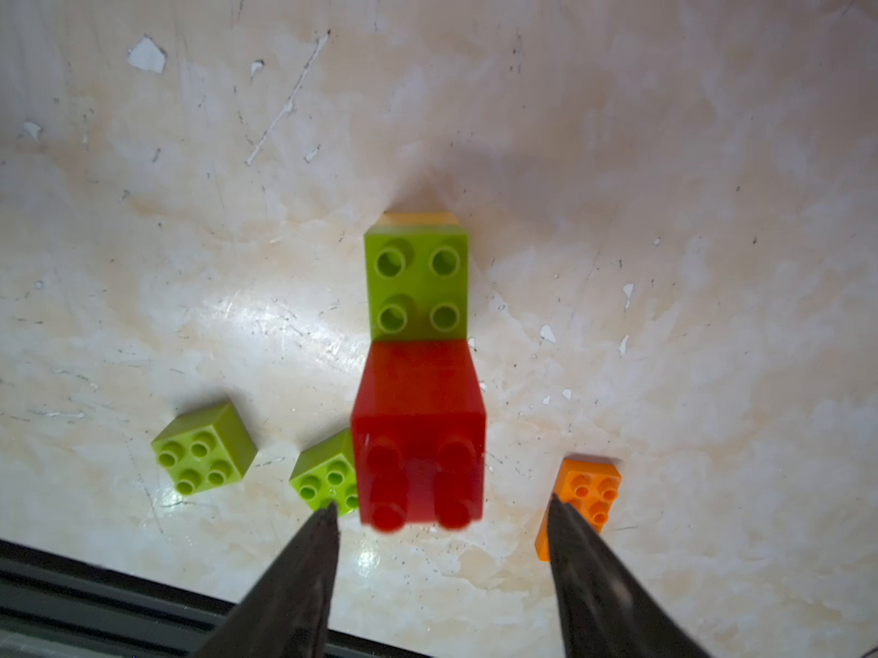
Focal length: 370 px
horizontal and vertical gripper correction for the green top brick at 416,245: 0.3 inches to the left / 2.2 inches up
required lateral move for the small green brick at 203,446: left
range to the green top brick at 416,245: 4.3 inches
the small green brick at 203,446 ahead of fingertips along the approach axis: 2.6 inches
